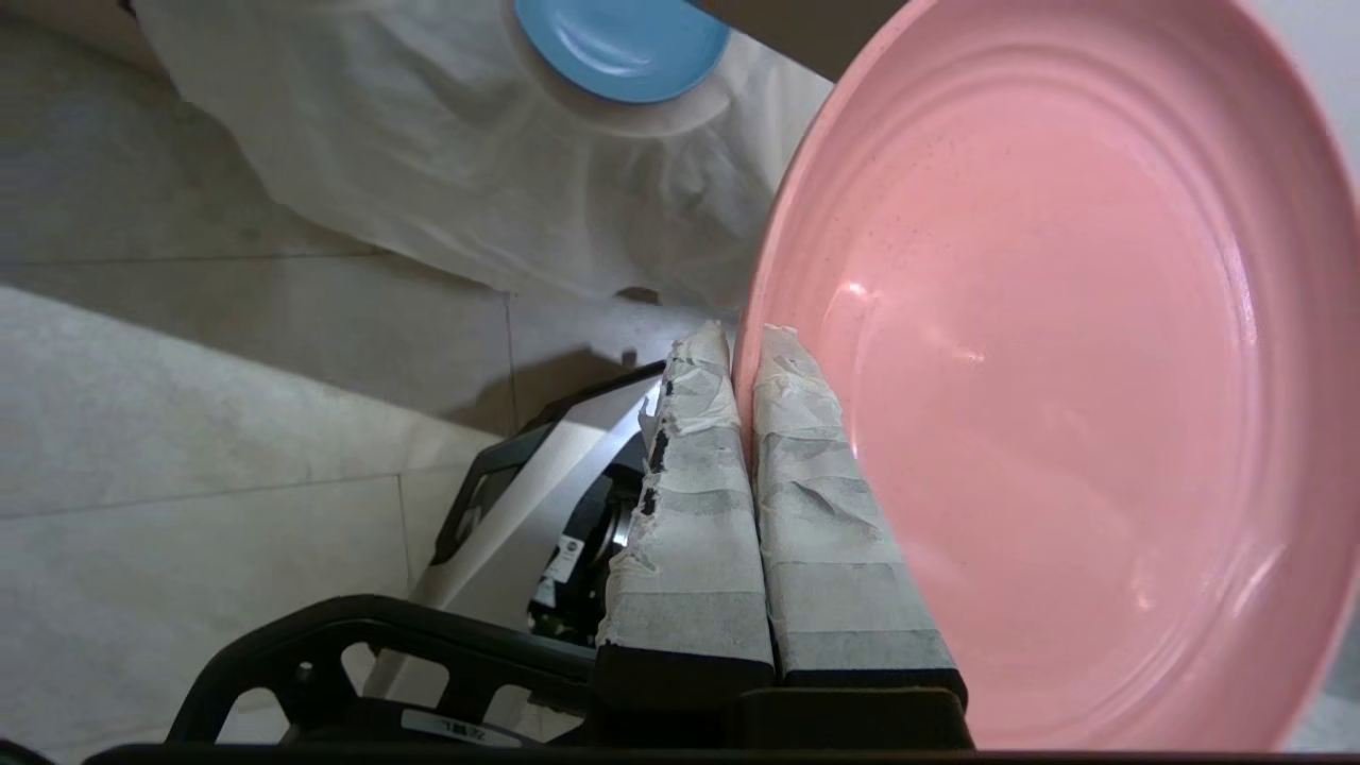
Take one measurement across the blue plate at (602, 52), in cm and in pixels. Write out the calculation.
Real size ≈ 15.9 cm
Edge pixels: (538, 52), (723, 52)
Apparent size = 723 - 538 = 185 px
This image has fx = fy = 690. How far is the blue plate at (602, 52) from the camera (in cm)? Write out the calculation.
Distance from the camera = focal length · real size / apparent size = 690 · 15.9 / 185 = 59.3 cm
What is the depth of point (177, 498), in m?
0.945
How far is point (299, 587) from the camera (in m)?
1.013
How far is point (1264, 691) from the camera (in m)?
0.172
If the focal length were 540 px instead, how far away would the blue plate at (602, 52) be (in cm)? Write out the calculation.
Distance from the camera = focal length · real size / apparent size = 540 · 15.9 / 185 = 46.4 cm
